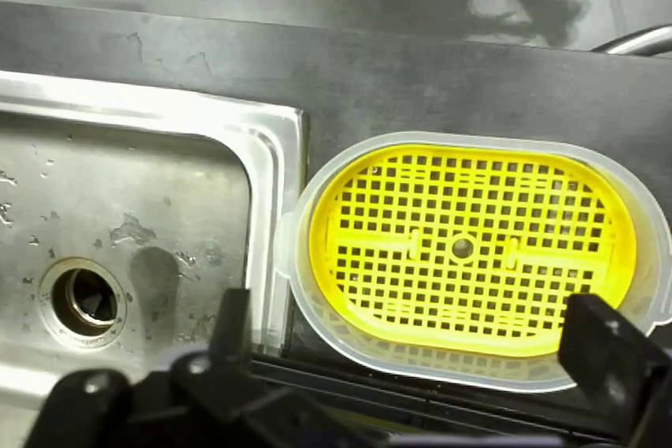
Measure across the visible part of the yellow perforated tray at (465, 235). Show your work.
True span ≈ 23.5 cm
Edges: (309, 239), (634, 262)
Span in the image = √((634 - 309)² + (262 - 239)²) = 326 px
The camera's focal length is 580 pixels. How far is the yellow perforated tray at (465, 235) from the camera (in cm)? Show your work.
Distance = focal length · true span / span in the image = 580 · 23.5 / 326 = 41.8 cm
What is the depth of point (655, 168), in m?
0.422
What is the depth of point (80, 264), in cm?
66.8
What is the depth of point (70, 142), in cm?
63.3
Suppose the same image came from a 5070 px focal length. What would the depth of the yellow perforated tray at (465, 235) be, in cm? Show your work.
Distance = focal length · true span / span in the image = 5070 · 23.5 / 326 = 365.5 cm
